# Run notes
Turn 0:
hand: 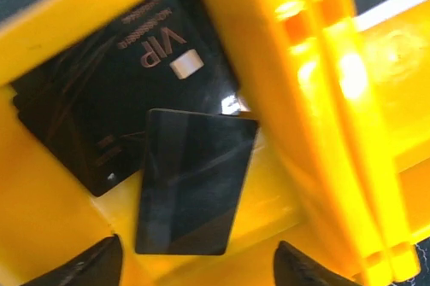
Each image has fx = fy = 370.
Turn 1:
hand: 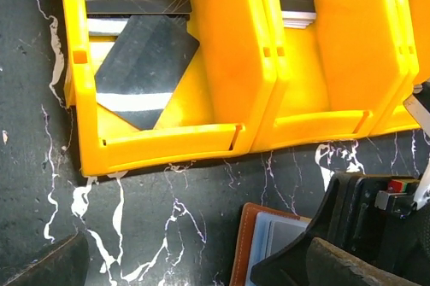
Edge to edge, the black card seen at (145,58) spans 5 cm.
